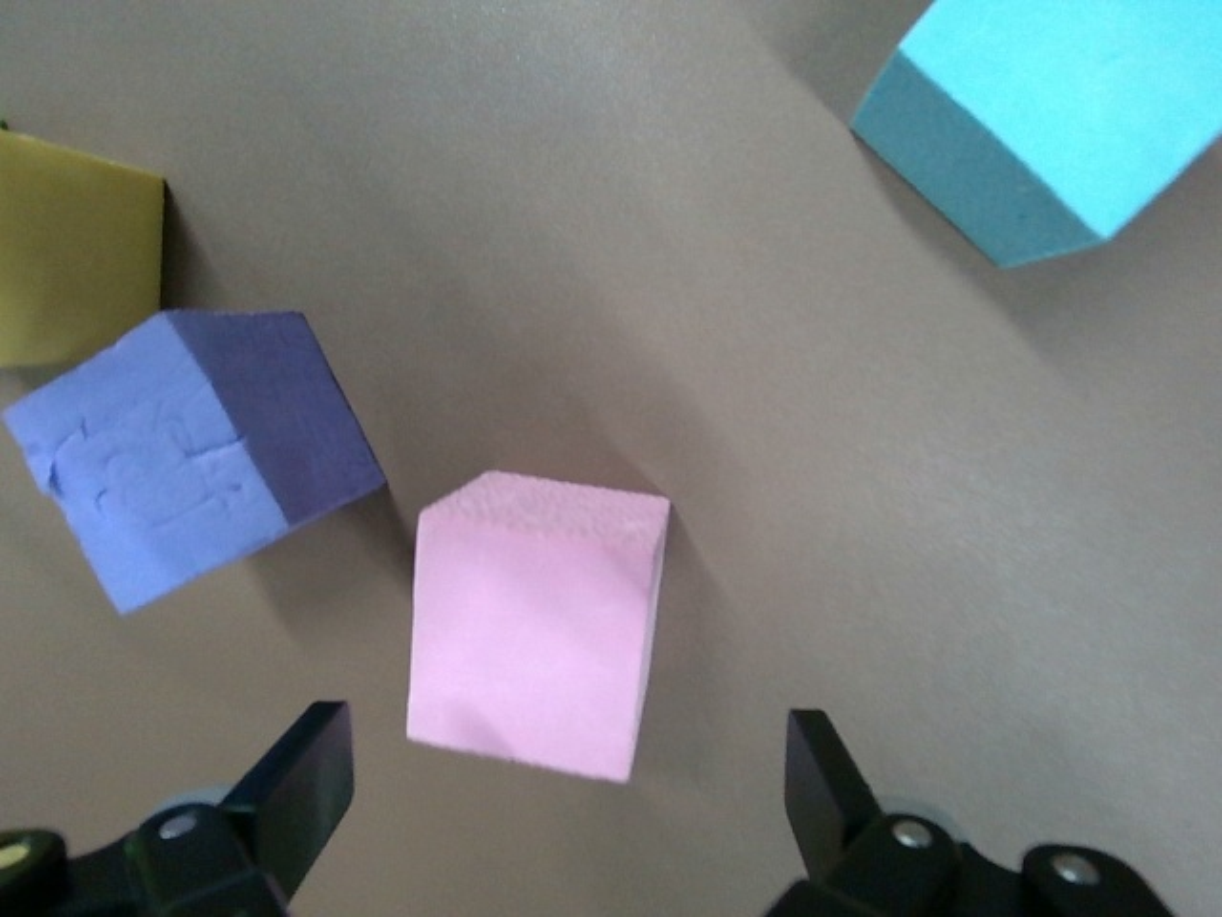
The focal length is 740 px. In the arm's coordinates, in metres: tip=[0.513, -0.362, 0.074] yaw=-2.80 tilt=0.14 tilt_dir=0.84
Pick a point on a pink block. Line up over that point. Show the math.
Pink block: at (537, 572)
Going straight down, the gripper lands at: (586, 702)
Gap right in the picture ≈ -0.011 m
Gap up in the picture ≈ 0.034 m
Picture right, in the arm's axes = (cos(yaw), sin(yaw)) = (cos(-2.80), sin(-2.80)) = (-0.942, -0.335)
Picture up, in the arm's axes = (-sin(yaw), cos(yaw)) = (0.335, -0.942)
Move = gap right × picture right + gap up × picture up = -0.011 × (-0.942, -0.335) + 0.034 × (0.335, -0.942) = (0.022, -0.028) m
Target = tip + move = (0.513, -0.362) + (0.022, -0.028) = (0.535, -0.390) m
Distance to move = √(0.022² + (-0.028)²) = 0.036 m
Already lined up (within 0.02 m)? 0.036 ≥ 0.02, so no
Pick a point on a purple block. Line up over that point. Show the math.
Purple block: at (205, 434)
Going straight down, the gripper lands at: (586, 702)
Gap right in the picture ≈ -0.096 m
Gap up in the picture ≈ 0.068 m
Picture right, in the arm's axes = (cos(yaw), sin(yaw)) = (cos(-2.80), sin(-2.80)) = (-0.942, -0.335)
Picture up, in the arm's axes = (-sin(yaw), cos(yaw)) = (0.335, -0.942)
Move = gap right × picture right + gap up × picture up = -0.096 × (-0.942, -0.335) + 0.068 × (0.335, -0.942) = (0.113, -0.032) m
Target = tip + move = (0.513, -0.362) + (0.113, -0.032) = (0.626, -0.394) m
Distance to move = √(0.113² + (-0.032)²) = 0.117 m
Already lined up (within 0.02 m)? 0.117 ≥ 0.02, so no
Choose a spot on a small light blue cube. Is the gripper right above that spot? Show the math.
Small light blue cube: at (1041, 119)
Going straight down, the gripper lands at: (586, 702)
Gap right in the picture ≈ 0.099 m
Gap up in the picture ≈ 0.132 m
Picture right, in the arm's axes = (cos(yaw), sin(yaw)) = (cos(-2.80), sin(-2.80)) = (-0.942, -0.335)
Picture up, in the arm's axes = (-sin(yaw), cos(yaw)) = (0.335, -0.942)
Move = gap right × picture right + gap up × picture up = 0.099 × (-0.942, -0.335) + 0.132 × (0.335, -0.942) = (-0.049, -0.158) m
Target = tip + move = (0.513, -0.362) + (-0.049, -0.158) = (0.464, -0.520) m
Distance to move = √((-0.049)² + (-0.158)²) = 0.165 m
Lined up (within 0.02 m)? 0.165 ≥ 0.02, so no
